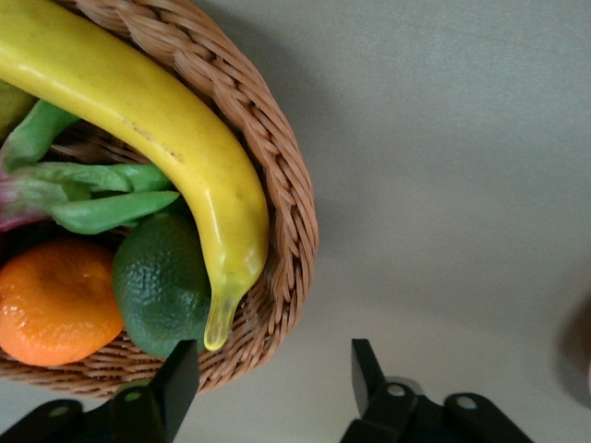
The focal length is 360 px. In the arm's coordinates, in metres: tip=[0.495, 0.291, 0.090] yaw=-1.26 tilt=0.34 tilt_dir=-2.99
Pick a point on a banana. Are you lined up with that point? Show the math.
Banana: pixel (62, 59)
Where the gripper would land: (279, 315)
Gap right in the image ≈ -0.084 m
Gap up in the image ≈ 0.124 m
Image right, in the arm's axes = (cos(yaw), sin(yaw)) = (cos(-1.26), sin(-1.26)) = (0.306, -0.952)
Image up, in the arm's axes = (-sin(yaw), cos(yaw)) = (0.952, 0.306)
Move = gap right * image right + gap up * image up = -0.084 * (0.306, -0.952) + 0.124 * (0.952, 0.306) = (0.092, 0.118) m
New position = tip + move = (0.495, 0.291) + (0.092, 0.118) = (0.587, 0.409) m
Length of the move = sqrt(0.092^2 + 0.118^2) = 0.150 m
Lined up (within 0.02 m)? 0.150 >= 0.02, so no
